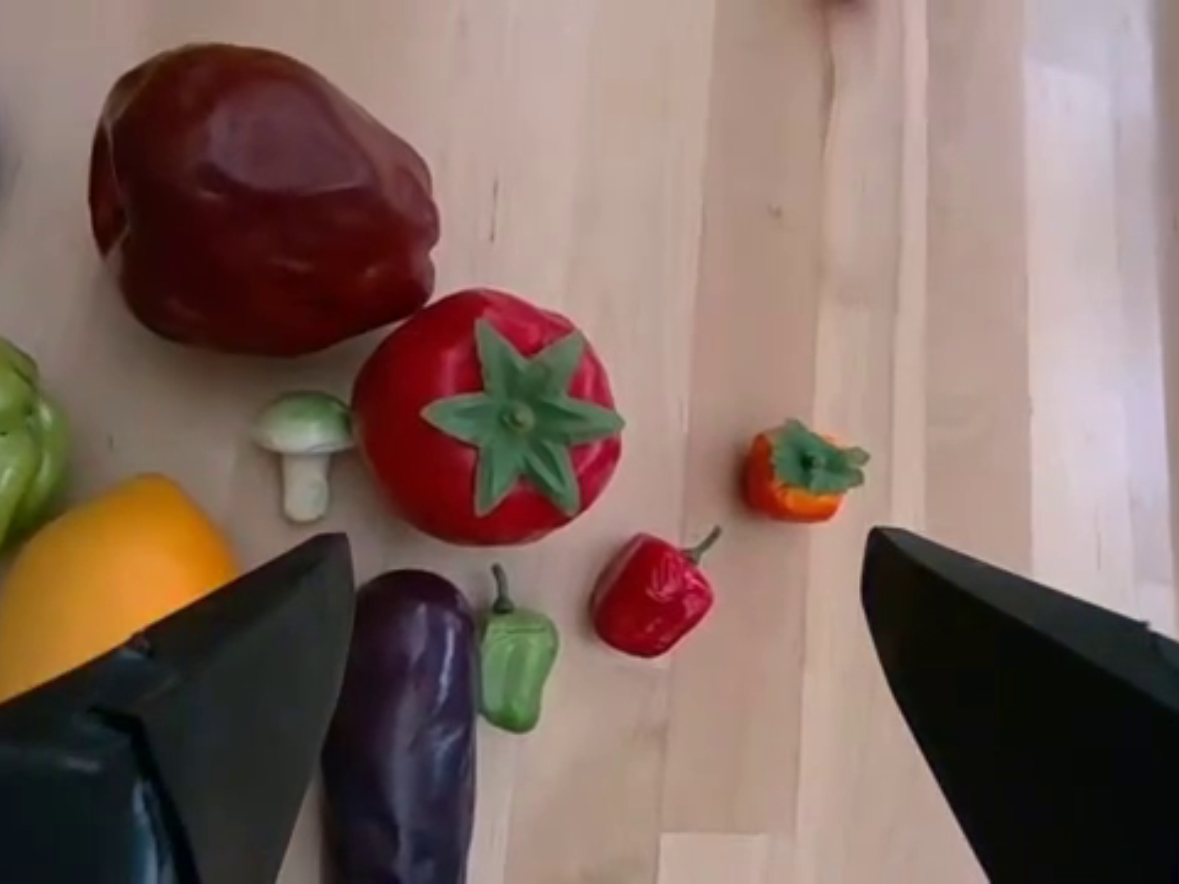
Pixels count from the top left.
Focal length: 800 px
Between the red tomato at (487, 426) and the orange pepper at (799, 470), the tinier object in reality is the orange pepper.
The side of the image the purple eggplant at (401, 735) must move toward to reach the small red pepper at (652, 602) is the right.
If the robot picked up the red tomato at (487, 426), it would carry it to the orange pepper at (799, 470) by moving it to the right in the frame.
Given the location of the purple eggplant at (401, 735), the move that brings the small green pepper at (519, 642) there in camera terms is 1.1 in to the left, 0.6 in down and 1.2 in back.
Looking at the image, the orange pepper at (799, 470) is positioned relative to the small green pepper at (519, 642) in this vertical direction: up.
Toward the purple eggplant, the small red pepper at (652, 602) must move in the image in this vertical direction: down.
